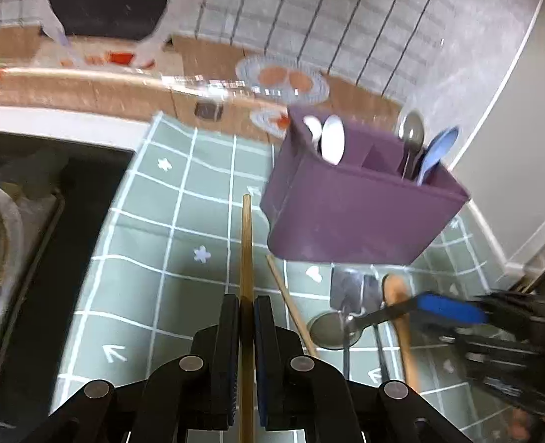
What's the as-the-crow-flies distance from point x=119, y=146 to point x=260, y=59? (Unit: centimetres)
18.8 centimeters
Under 70 centimeters from the camera, point x=260, y=59? Write 1 for yes and 0 for no.
1
Please tell me the depth of point x=495, y=246 as seen from the camera. (Unit: centimetres)
33.7 centimeters
What is the depth separation between point x=286, y=304 and point x=278, y=115, the farther of the two? (Unit: centimetres)
12.5 centimeters
Distance of point x=170, y=24 from the lens? (Unit: centimetres)
27.5 centimeters
how far away is point x=76, y=70 from the camera in this shot
(Unit: centimetres)
28.9 centimeters
